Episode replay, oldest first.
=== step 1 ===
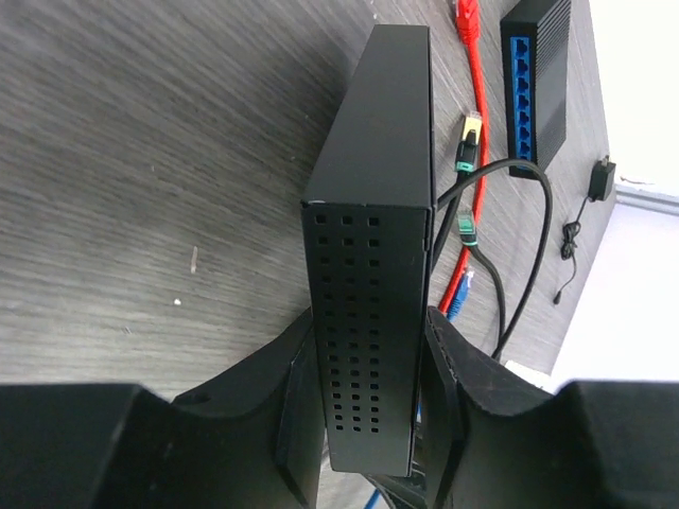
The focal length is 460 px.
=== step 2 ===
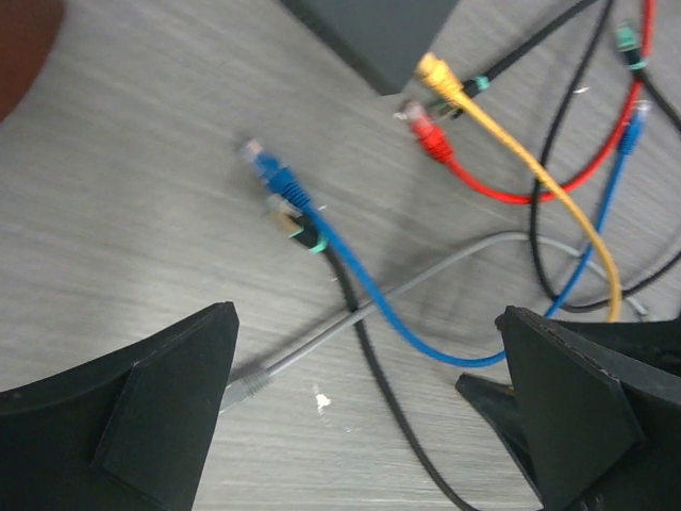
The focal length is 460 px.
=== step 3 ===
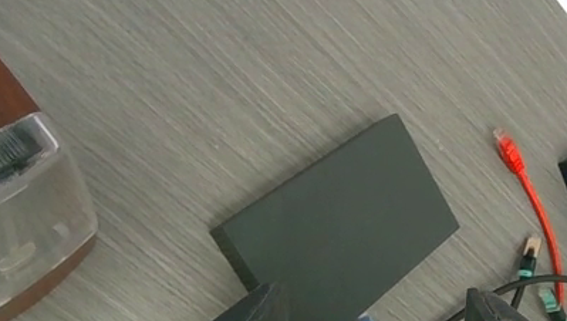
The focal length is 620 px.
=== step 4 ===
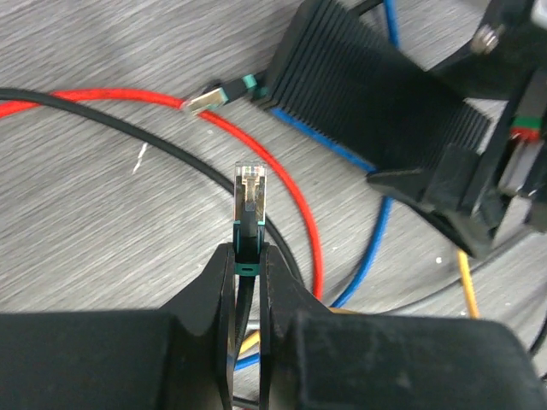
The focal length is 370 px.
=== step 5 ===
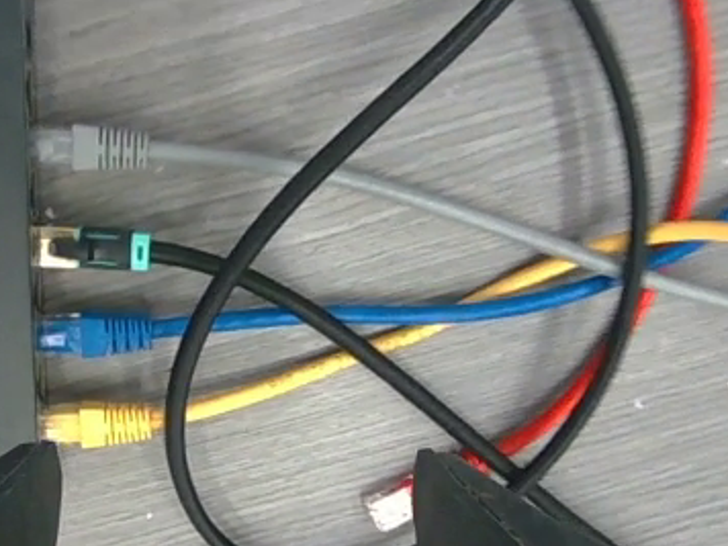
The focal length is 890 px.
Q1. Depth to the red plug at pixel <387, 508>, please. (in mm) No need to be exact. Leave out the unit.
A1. 300

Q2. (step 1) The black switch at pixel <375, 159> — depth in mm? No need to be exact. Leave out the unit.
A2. 104

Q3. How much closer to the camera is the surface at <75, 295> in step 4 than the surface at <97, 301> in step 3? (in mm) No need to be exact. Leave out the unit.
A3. 140

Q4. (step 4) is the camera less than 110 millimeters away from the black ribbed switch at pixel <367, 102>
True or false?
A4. False

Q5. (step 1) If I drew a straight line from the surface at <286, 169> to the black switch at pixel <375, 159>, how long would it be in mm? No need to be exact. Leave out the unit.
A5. 111

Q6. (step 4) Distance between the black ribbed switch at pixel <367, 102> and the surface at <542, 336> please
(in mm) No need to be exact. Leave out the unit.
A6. 296

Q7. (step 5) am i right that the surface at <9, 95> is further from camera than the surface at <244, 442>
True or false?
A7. False

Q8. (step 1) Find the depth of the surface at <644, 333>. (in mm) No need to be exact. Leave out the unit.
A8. 816

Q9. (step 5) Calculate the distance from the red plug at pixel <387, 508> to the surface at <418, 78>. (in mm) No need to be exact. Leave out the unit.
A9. 143

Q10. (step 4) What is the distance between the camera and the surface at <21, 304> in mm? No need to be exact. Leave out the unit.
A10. 208

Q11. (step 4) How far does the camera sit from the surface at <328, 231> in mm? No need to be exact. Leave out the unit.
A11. 265

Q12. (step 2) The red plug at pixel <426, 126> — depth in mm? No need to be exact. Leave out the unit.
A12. 278

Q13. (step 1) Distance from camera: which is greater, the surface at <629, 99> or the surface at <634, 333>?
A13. surface at <634, 333>

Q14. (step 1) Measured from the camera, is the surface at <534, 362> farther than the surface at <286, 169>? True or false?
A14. True

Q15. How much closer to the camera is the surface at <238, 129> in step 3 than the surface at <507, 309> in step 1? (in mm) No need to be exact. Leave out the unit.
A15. 107

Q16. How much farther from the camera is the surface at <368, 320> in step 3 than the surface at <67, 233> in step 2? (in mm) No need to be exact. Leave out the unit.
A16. 193

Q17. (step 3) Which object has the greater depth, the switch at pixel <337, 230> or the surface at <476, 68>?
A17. surface at <476, 68>

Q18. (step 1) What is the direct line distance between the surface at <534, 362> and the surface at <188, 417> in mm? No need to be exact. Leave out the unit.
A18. 774

